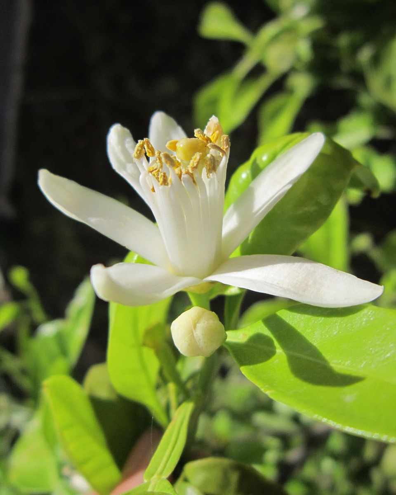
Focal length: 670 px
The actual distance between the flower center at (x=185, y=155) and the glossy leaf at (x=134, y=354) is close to 2.5 cm.
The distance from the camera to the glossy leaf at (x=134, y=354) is 8.0 cm.
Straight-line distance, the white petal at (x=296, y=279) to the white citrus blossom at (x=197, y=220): 1.3 cm.
